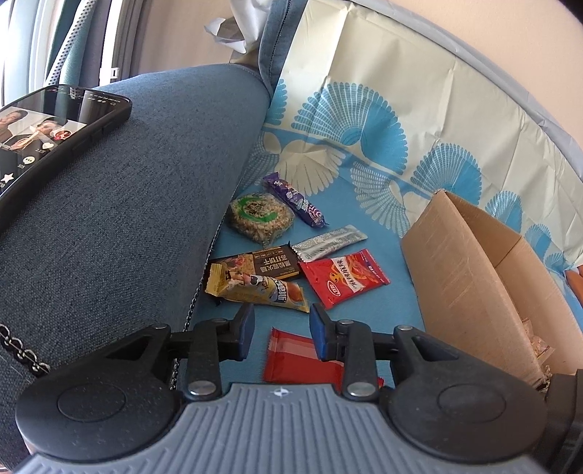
Operator: Depth to the round rice cake at pixel (261, 217), please. Round it. Spell it out.
Robot: thirty-five centimetres
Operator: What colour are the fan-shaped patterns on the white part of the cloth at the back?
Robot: The fan-shaped patterns on the white part are blue.
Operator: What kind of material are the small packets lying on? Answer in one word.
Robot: Fabric
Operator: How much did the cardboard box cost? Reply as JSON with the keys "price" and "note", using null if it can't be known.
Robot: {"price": null, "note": "The photo doesn't show what the box cost, so I can't tell."}
Operator: The purple bar at pixel (295, 199) is how far from the camera? Round it. Spell it out.
Robot: forty-one centimetres
Operator: Compute the depth of the flat red packet at pixel (295, 359) in camera coordinates. Round it. Spell it out.
Robot: twenty-three centimetres
Operator: What's the camera depth reading for the yellow packet at pixel (255, 288)? Round it. Spell it out.
Robot: twenty-five centimetres
